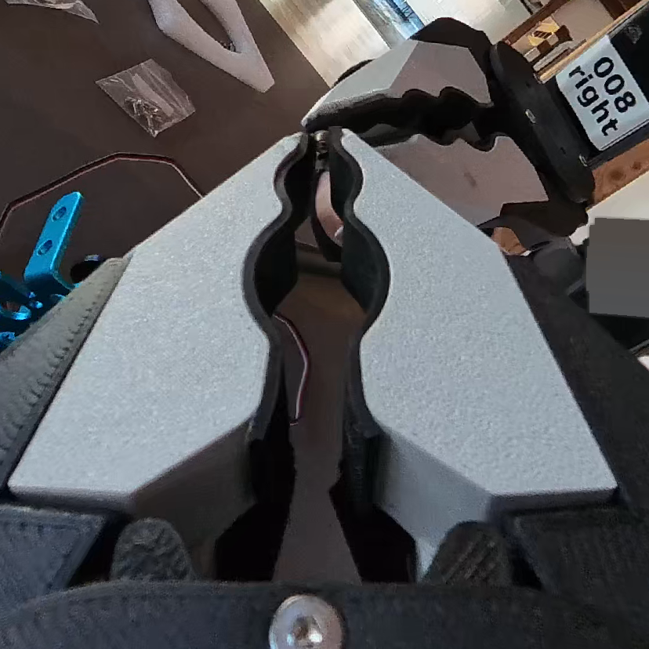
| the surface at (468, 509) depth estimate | 7 cm |
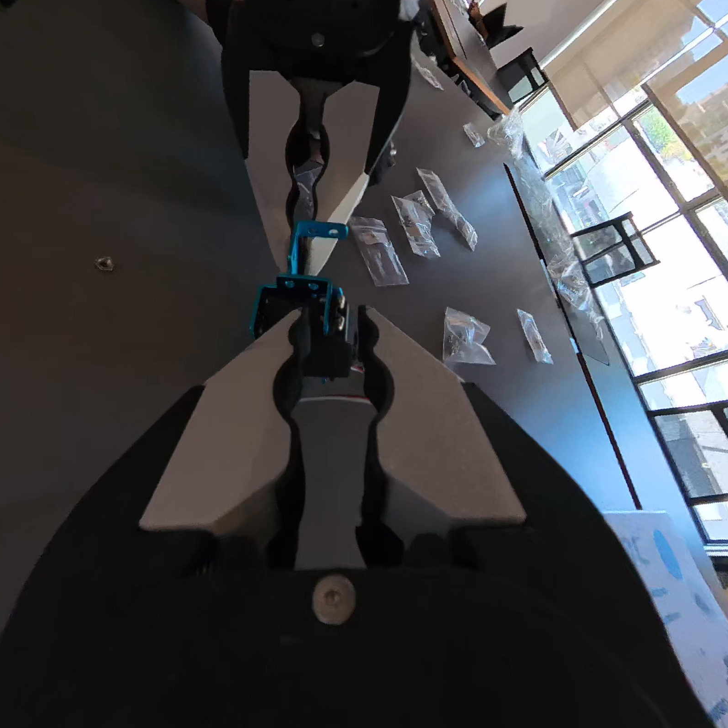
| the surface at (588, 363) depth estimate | 51 cm |
